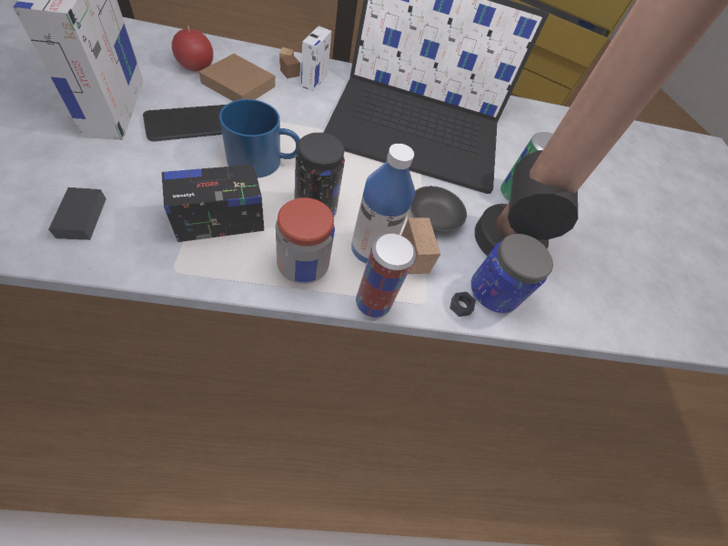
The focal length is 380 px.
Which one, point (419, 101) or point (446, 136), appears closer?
point (446, 136)

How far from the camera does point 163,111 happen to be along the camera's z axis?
2.255 feet

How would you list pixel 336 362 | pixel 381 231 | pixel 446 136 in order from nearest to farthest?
pixel 381 231 < pixel 446 136 < pixel 336 362

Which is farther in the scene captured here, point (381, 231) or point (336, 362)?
point (336, 362)

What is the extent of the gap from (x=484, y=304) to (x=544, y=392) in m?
0.81

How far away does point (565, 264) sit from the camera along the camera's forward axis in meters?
0.67

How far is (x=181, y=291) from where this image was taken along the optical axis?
20.44 inches

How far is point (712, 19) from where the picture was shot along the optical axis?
348 mm

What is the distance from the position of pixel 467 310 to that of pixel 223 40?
0.80 m

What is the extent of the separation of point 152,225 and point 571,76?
214.6 cm

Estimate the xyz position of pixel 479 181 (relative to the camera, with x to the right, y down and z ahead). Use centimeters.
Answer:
(21.8, -17.3, 72.5)

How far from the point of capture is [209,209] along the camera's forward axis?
0.52 metres

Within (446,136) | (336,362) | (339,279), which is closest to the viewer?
(339,279)

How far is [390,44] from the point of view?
77.9 centimetres

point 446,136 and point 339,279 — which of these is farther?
point 446,136

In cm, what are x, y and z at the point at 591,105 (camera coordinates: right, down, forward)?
(25.8, -19.0, 43.3)

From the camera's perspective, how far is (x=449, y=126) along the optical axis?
80.2 centimetres

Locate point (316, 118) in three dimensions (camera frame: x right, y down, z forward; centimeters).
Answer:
(-9.5, -30.8, 76.3)

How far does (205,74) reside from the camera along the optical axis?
73.8 cm

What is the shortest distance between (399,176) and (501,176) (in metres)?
0.39

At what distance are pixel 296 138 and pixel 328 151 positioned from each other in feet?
0.42

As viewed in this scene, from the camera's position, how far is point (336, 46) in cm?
193.9

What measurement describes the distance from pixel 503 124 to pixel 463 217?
13.69 inches
